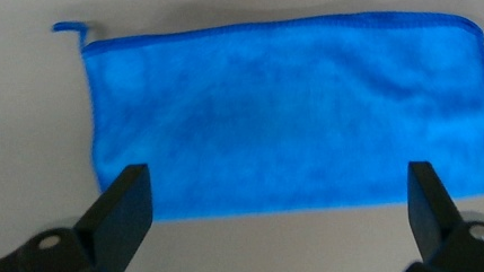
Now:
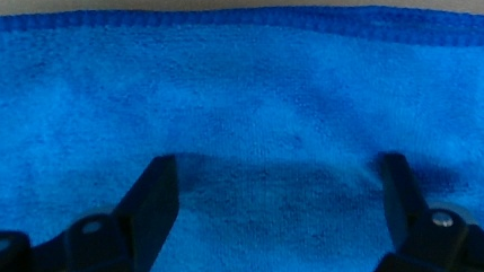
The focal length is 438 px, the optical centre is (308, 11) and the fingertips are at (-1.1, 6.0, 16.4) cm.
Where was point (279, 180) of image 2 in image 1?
[329, 97]
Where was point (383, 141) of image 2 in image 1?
[377, 76]
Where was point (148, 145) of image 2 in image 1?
[266, 85]
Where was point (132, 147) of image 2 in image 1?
[258, 86]
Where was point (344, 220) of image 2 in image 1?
[361, 114]
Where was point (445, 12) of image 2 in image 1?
[402, 12]
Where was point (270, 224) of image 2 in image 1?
[326, 118]
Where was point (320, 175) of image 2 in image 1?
[348, 93]
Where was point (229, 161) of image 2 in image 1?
[305, 90]
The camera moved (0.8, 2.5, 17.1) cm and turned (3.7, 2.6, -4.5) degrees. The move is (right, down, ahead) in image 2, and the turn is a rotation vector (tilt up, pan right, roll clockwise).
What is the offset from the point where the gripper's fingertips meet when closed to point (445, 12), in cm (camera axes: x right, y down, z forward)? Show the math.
Same point in image 1: (402, 12)
Lens distortion: small
With the camera's turn undone = (402, 12) rotated by (-3.7, -2.6, 4.5) degrees = (380, 47)
Shift in x = 380 - 445 = -65 px
Pixels from centre = 380 - 308 = 72 px
Depth = (focal length × move right - pixels from centre × move ahead) / shift = (438 × 0.8 - 72 × 17.1) / (-65) = (350.4 - 1231.2) / (-65) = -880.8 / (-65) = 13.6 cm
Right of the camera = (x - centre x) × depth / focal length = (445 - 308) × 13.6 / 438 = 4.3 cm
Down from the camera = (y - centre y) × depth / focal length = (12 - 11) × 13.6 / 438 = 0.0 cm
Offset = (right, down, depth) - fingertips = (4.3, 0.0, 13.6) - (-1.1, 6.0, 16.4) = (5.4, -6.0, -2.8) cm
If I closed now, would that point be between the fingertips? no
